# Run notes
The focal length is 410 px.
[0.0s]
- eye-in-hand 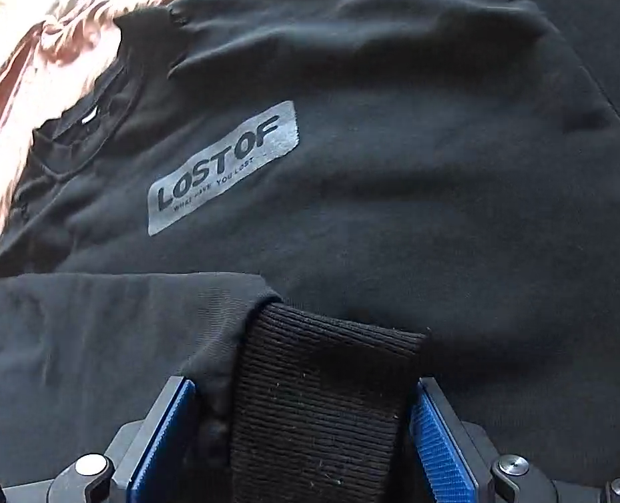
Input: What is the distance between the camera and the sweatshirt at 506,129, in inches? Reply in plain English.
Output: Maybe 5.0 inches.
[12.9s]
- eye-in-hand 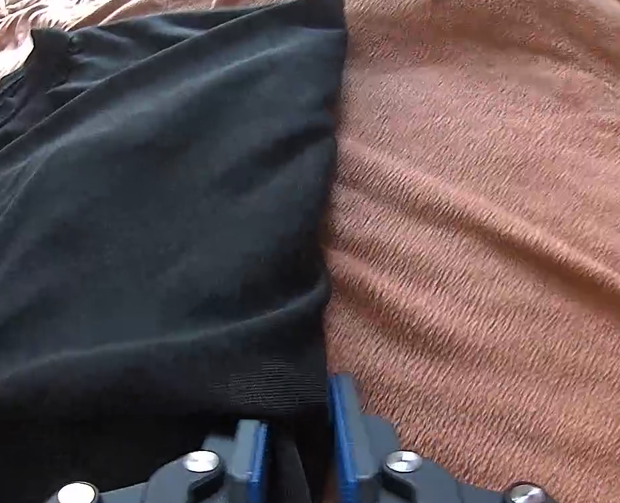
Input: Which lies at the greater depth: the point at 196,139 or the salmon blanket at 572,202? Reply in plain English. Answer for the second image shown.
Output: My answer is the point at 196,139.
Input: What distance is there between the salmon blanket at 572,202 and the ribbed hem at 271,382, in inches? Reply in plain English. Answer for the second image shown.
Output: I'd say 4.9 inches.
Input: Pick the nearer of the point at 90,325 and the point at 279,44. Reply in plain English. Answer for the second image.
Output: That's the point at 90,325.
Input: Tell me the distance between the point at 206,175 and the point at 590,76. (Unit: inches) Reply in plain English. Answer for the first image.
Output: Around 6.6 inches.
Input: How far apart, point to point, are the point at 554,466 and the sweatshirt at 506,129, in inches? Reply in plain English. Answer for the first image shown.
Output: I get 4.1 inches.
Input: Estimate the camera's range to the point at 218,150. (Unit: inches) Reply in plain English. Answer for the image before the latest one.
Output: 7.7 inches from the camera.
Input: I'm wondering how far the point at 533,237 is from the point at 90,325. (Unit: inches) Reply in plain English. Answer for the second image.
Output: They're about 6.0 inches apart.
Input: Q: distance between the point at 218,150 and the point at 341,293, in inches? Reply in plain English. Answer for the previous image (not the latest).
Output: I'd say 4.0 inches.
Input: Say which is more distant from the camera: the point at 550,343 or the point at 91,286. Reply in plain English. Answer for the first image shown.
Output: My answer is the point at 91,286.
